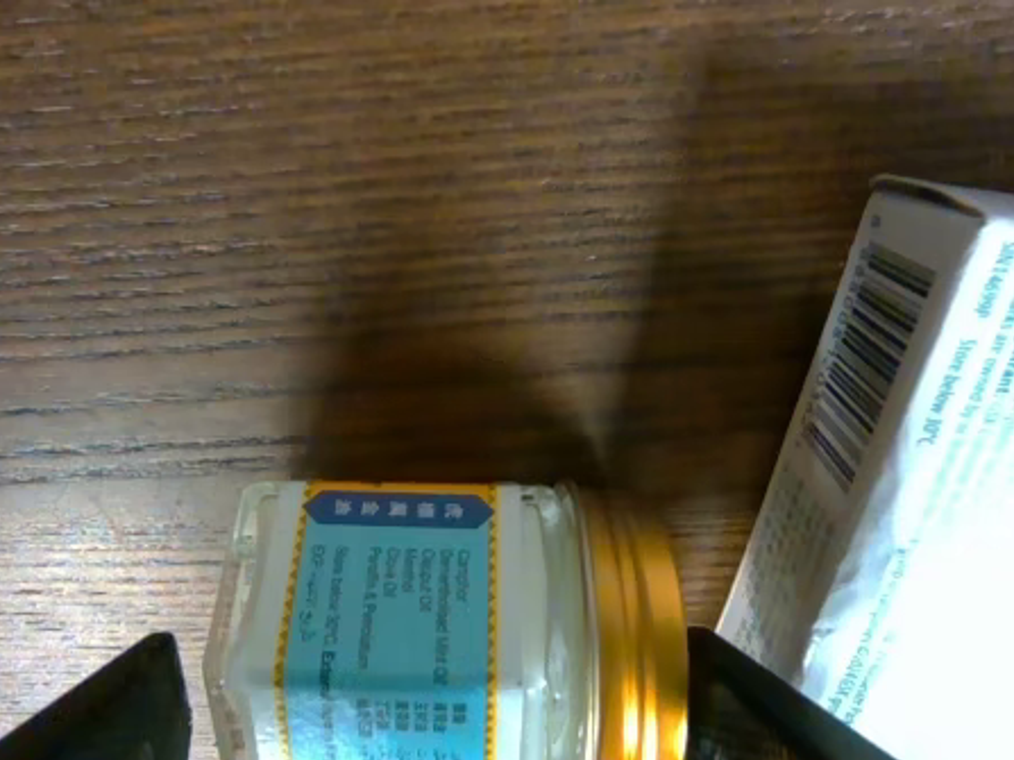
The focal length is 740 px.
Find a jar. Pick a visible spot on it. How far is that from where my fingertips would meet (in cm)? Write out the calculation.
Where the fingertips would meet: at (429, 671), depth ≈ 9.5 cm
Jar: at (445, 661), depth ≈ 7.7 cm
Ahead = object depth - fingertip depth = 7.7 - 9.5 = -1.8 cm
Right of the fingertips ≈ 0.2 cm
Down from the fingertips ≈ -0.7 cm
Straight-line distance = √(ahead² + right² + down²) = √((-1.8)² + 0.2² + (-0.7)²) = 1.9 cm
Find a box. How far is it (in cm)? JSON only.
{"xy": [944, 590], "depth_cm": 8.2}
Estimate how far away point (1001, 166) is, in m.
0.090
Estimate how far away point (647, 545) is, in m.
0.088
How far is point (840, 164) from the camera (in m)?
0.090
